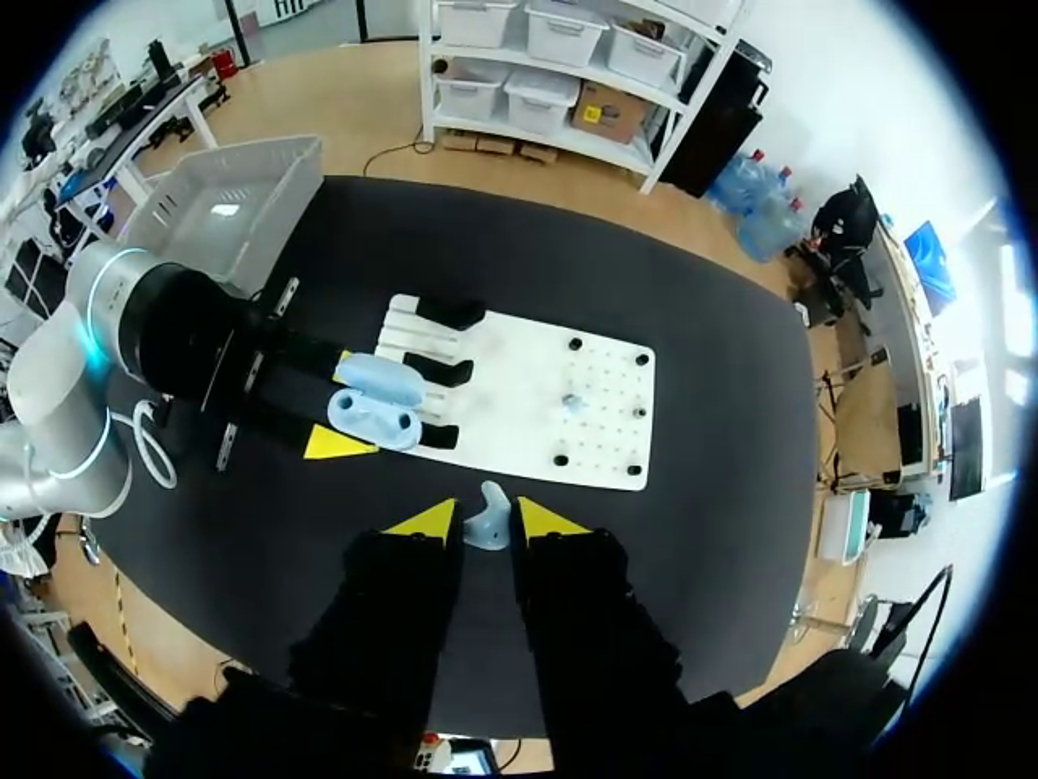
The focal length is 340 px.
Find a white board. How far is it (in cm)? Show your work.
Location: (513, 417)
Opposite edges: (500, 473), (529, 320)
Span in pixels = √((529 - 500)² + (473 - 320)²) = 156 px
True span ≈ 15.8 cm
Distance = focal length · true span / span in pixels = 340 · 15.8 / 156 = 34.4 cm
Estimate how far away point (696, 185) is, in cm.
145.0
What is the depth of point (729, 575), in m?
0.304
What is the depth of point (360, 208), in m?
0.385
